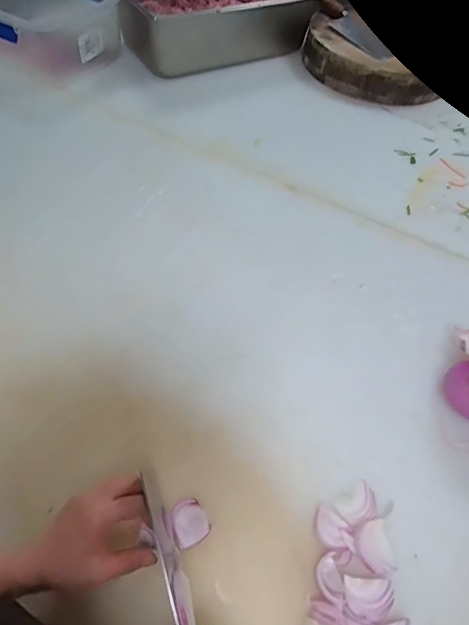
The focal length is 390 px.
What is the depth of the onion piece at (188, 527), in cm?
44.5
